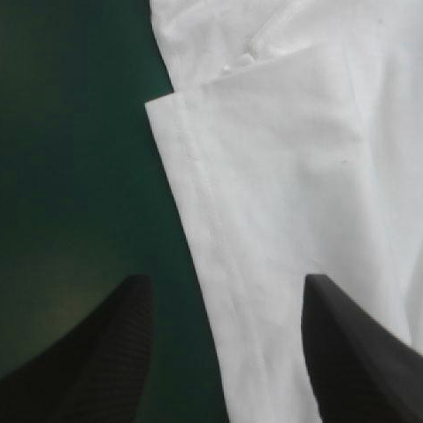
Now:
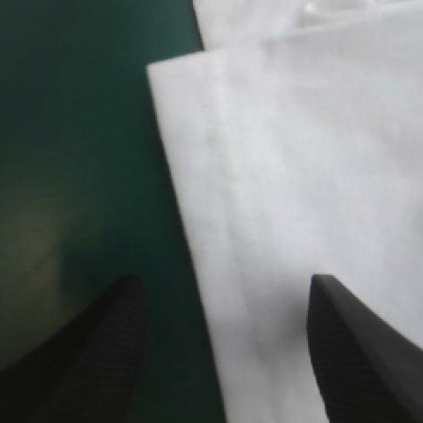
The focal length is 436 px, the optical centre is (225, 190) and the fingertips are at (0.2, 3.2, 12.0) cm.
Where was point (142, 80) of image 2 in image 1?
[141, 112]
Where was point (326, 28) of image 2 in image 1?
[231, 76]
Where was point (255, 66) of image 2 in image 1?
[200, 99]
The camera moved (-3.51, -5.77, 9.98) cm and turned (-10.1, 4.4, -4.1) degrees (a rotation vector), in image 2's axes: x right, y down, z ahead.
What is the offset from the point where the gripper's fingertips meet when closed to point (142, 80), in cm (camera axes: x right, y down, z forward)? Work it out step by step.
In image 1: (141, 112)
Lens distortion: small
With the camera's turn undone = (141, 112) rotated by (10.1, -4.4, 4.1) degrees = (109, 19)
Disparity in y = 19 - 80 = -61 px
Pixels from centre = 19 - 190 = -171 px
Depth = (focal length × move down - pixels from centre × move ahead) / disparity = (436 × (-5.77) - (-171) × 9.98) / (-61) = (-2515.72 - (-1706.58)) / (-61) = -809.14 / (-61) = 13.3 cm
Right of the camera = (x - centre x) × depth / focal length = (142 - 225) × 13.3 / 436 = -2.5 cm
Down from the camera = (y - centre y) × depth / focal length = (80 - 190) × 13.3 / 436 = -3.4 cm
From the fingertips = (right, down, depth) - fingertips = (-2.5, -3.4, 13.3) - (0.2, 3.2, 12.0) = (-2.7, -6.6, 1.3) cm
Between the fingers? no
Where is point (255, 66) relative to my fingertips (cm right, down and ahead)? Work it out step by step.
In image 1: (200, 99)
Lens distortion: small
With the camera's turn undone = (200, 99) rotated by (10.1, -4.4, 4.1) degrees = (174, 11)
Disparity in x = 174 - 255 = -81 px
Pixels from centre = 174 - 225 = -51 px
Depth = (focal length × move right - pixels from centre × move ahead) / disparity = (436 × (-3.51) - (-51) × 9.98) / (-81) = (-1530.36 - (-508.98)) / (-81) = -1021.38 / (-81) = 12.6 cm
Right of the camera = (x - centre x) × depth / focal length = (255 - 225) × 12.6 / 436 = 0.9 cm
Down from the camera = (y - centre y) × depth / focal length = (66 - 190) × 12.6 / 436 = -3.6 cm
From the fingertips = (right, down, depth) - fingertips = (0.9, -3.6, 12.6) - (0.2, 3.2, 12.0) = (0.7, -6.8, 0.6) cm
Between the fingers? no
